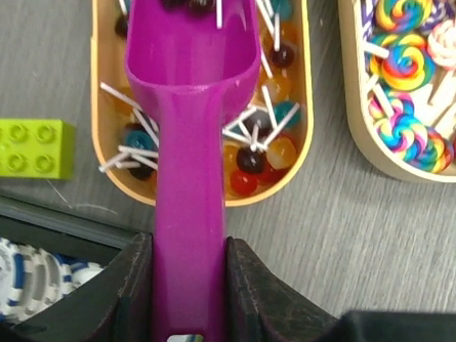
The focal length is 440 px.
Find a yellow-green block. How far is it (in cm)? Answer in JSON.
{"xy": [6, 147], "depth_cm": 24.1}
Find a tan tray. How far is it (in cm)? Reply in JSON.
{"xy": [107, 45], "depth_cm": 22.6}
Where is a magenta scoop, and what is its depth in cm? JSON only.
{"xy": [191, 60], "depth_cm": 18.9}
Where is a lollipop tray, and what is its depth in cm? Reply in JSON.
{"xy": [113, 117], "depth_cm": 22.6}
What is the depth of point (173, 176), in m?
0.137
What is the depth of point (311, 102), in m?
0.197
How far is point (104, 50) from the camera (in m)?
0.223
